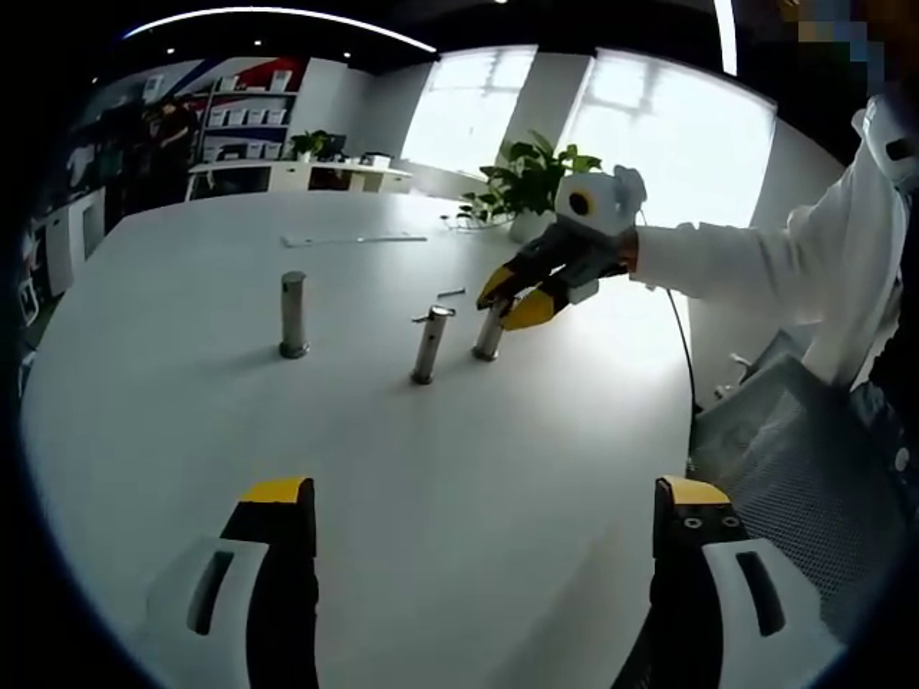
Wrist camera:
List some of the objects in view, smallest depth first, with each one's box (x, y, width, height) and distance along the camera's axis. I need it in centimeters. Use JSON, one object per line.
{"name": "green potted plant", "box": [458, 131, 144, 112], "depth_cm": 77.6}
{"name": "green potted plant", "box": [290, 129, 40, 33], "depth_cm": 220.0}

